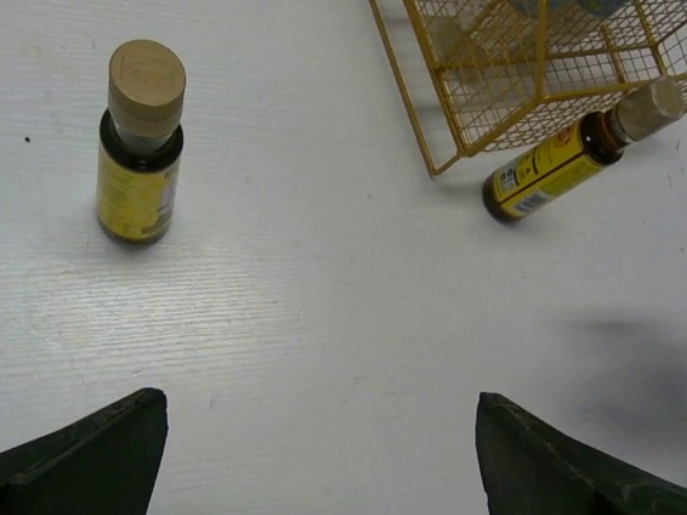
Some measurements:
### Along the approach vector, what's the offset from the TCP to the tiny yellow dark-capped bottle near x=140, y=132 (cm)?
12.5 cm

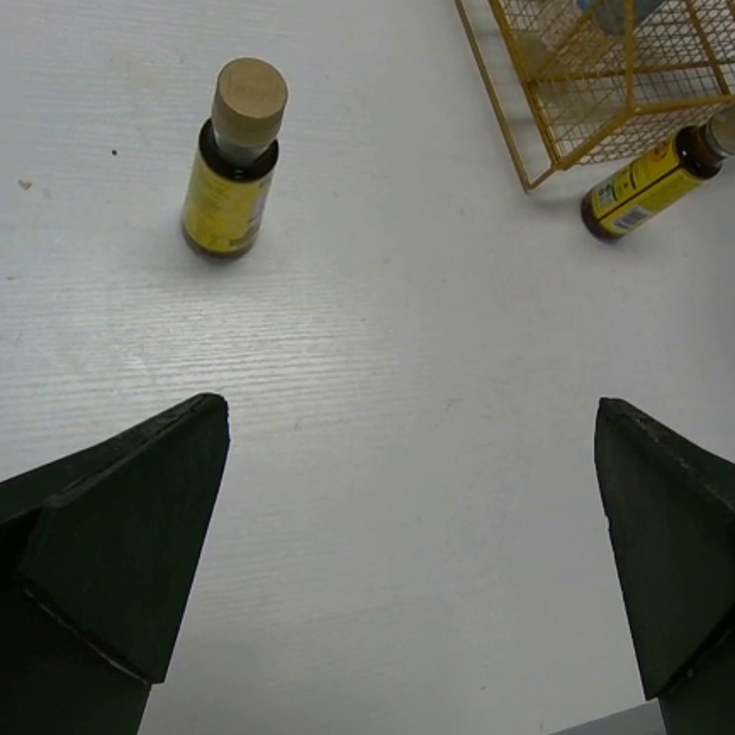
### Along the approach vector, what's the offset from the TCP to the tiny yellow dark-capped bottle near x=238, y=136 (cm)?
15.6 cm

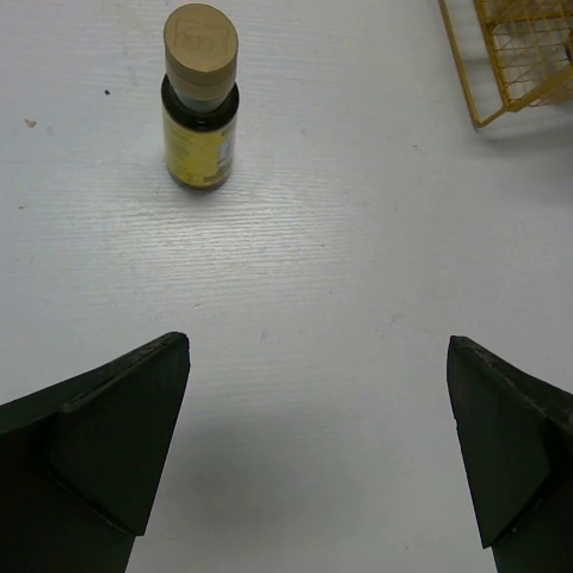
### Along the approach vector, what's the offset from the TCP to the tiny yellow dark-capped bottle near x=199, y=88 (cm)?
10.1 cm

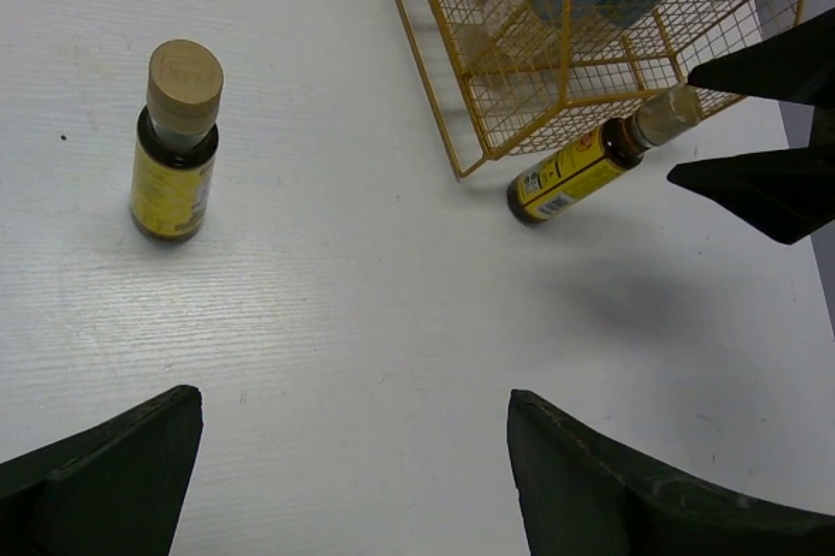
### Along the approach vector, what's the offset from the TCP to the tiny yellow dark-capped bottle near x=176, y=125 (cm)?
12.7 cm

